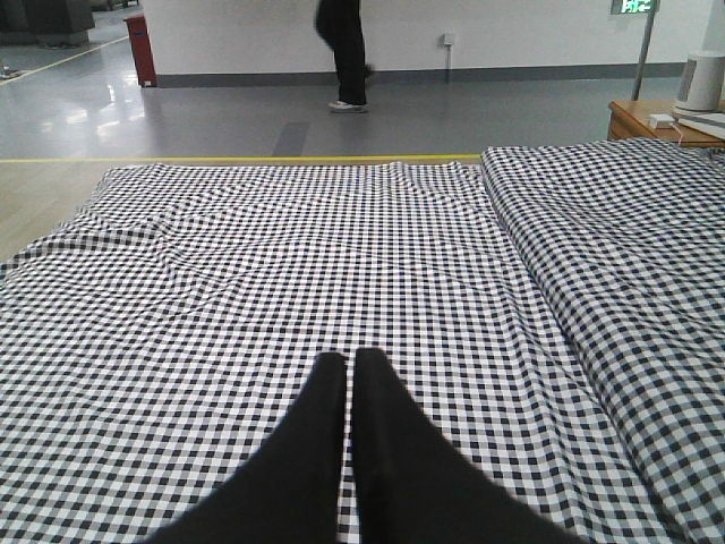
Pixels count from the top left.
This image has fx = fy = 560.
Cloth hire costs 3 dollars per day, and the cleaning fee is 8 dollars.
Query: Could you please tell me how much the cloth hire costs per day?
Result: The cloth hire costs 3 dollars per day.
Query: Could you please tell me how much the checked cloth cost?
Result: The photo can't show that.
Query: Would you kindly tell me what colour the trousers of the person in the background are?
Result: Black.
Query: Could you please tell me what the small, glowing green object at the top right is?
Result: It is a lit sign.
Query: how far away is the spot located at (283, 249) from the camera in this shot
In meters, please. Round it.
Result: 1.11
